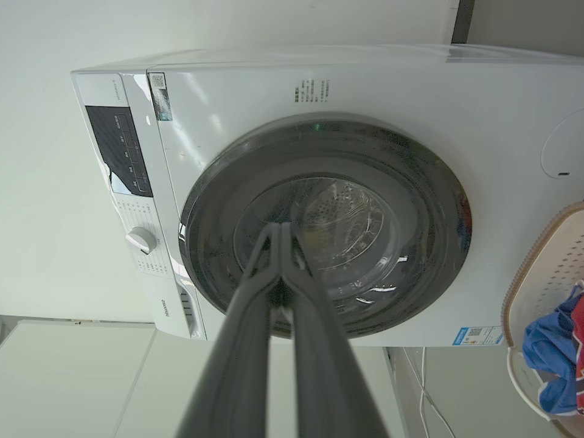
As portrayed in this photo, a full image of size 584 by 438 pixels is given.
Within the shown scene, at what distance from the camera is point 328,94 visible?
41.4 centimetres

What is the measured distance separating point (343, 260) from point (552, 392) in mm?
372

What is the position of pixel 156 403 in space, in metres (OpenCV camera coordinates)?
(-0.540, 0.731, 1.156)

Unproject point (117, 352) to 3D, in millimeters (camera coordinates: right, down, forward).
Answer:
(-824, 631, 1368)

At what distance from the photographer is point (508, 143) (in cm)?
45.6

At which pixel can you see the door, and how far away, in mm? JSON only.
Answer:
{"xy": [425, 244], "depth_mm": 507}

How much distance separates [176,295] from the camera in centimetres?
63.9

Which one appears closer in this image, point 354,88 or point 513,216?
point 354,88

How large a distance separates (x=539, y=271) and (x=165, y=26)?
3.574 feet

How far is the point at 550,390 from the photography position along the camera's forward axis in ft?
1.379

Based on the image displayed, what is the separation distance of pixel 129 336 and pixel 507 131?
5.517ft

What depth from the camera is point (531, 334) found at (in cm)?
46.4

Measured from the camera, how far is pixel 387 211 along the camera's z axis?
20.64 inches

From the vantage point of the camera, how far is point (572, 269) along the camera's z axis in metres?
0.484

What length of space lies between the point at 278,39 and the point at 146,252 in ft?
2.387

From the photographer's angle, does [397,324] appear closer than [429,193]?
No

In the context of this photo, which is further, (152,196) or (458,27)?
(458,27)

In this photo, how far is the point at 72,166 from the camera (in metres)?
1.102
